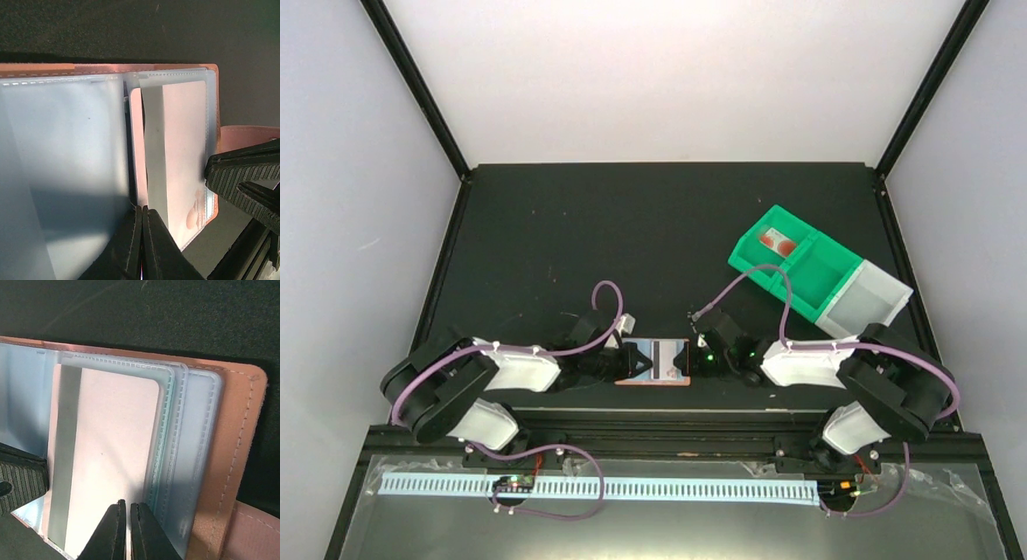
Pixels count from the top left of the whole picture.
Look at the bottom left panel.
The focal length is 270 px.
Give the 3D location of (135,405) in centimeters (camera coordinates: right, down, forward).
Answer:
(-0.2, -0.5, 9.5)

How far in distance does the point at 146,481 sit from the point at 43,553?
96 mm

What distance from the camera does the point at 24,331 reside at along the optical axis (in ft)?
0.475

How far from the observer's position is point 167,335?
0.315 feet

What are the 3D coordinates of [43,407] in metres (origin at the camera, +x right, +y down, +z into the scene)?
(-0.047, -0.006, 0.126)

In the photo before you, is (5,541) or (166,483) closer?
(166,483)

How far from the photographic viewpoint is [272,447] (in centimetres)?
7.9

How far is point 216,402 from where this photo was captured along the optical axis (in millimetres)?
82

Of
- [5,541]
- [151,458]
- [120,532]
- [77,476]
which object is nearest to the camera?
[120,532]

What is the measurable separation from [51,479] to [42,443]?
0.063ft

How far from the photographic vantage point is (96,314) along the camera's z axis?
0.114 meters

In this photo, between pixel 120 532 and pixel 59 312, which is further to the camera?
pixel 59 312

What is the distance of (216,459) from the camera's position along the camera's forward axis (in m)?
0.084

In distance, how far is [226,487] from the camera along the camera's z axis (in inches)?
3.27

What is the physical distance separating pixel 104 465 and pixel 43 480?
0.036m

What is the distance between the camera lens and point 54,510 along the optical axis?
12.4 centimetres

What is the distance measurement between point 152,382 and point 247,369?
2.9 centimetres
